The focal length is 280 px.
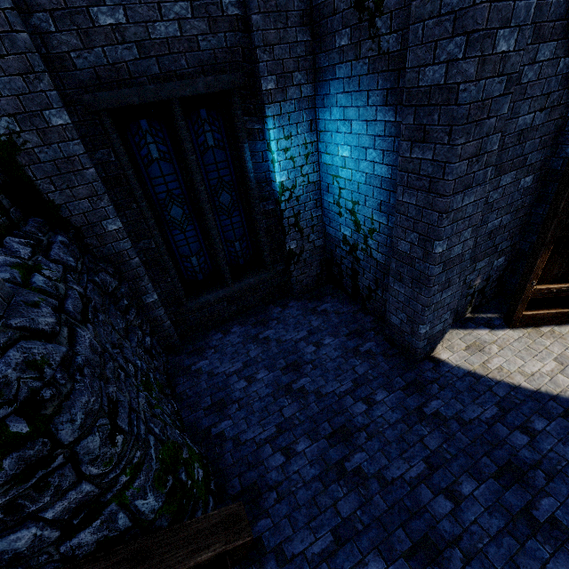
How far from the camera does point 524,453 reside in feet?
12.3

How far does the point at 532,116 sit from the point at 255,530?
6.50m

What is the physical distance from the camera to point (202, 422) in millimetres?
4719

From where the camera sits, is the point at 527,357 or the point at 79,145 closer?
the point at 79,145

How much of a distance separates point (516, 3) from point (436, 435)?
4.93m

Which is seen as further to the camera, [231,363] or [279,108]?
[231,363]

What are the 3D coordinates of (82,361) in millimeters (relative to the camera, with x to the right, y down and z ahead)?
(-1801, 685, 2533)

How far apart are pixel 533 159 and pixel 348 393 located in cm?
467

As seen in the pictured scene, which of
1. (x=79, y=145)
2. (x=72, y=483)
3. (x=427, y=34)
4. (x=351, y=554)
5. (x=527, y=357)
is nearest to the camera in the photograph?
(x=72, y=483)

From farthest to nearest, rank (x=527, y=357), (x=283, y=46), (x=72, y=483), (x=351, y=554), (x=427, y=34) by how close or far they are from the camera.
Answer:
(x=527, y=357) > (x=283, y=46) > (x=351, y=554) > (x=427, y=34) > (x=72, y=483)

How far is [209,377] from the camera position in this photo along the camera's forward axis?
17.9 ft

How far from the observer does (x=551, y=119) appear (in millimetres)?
4113

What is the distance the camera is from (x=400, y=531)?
10.8 ft

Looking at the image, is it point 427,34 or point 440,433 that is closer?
point 427,34

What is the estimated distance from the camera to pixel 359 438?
4172 millimetres

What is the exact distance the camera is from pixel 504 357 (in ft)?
16.2

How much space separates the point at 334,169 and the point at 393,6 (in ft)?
7.93

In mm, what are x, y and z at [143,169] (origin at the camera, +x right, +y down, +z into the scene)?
(-2442, -1995, 4930)

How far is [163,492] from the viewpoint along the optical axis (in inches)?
115

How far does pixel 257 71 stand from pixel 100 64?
2.24 m

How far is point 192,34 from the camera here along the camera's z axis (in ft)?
13.6

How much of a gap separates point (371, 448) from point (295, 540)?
1.47 meters

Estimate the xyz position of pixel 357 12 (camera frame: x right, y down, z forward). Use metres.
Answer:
(0.99, -3.66, 3.84)
